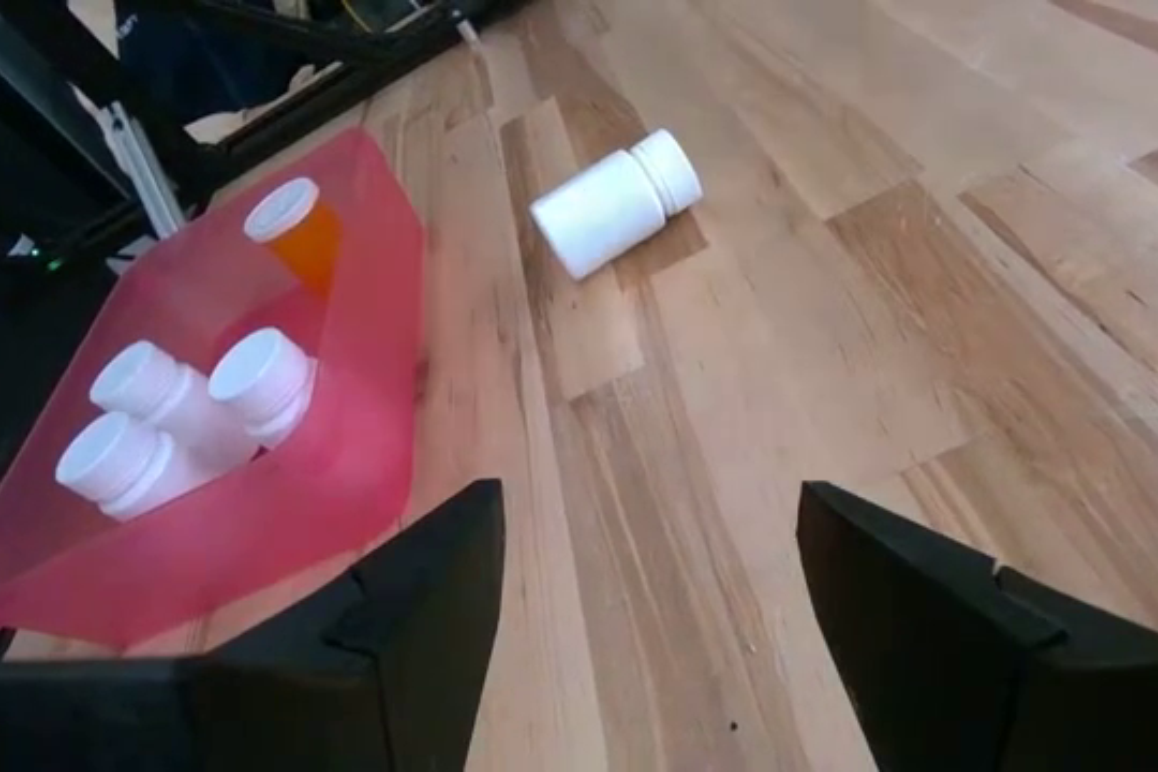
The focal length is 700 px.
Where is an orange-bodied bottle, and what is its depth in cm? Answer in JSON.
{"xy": [290, 224], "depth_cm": 36.7}
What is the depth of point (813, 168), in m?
0.305
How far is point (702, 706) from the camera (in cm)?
18.7
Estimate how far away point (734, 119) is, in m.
0.358
